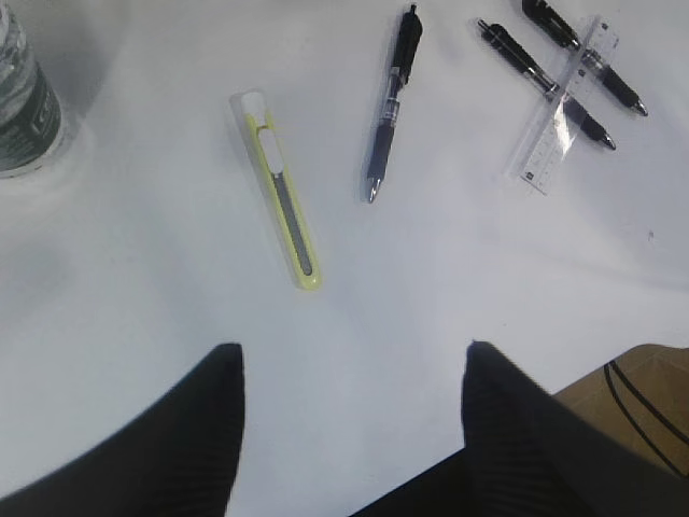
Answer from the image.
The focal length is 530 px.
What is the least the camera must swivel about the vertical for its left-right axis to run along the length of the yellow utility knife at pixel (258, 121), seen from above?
70°.
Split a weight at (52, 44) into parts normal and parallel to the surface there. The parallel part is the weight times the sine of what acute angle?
0°.
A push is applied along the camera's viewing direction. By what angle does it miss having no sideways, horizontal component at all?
19°.
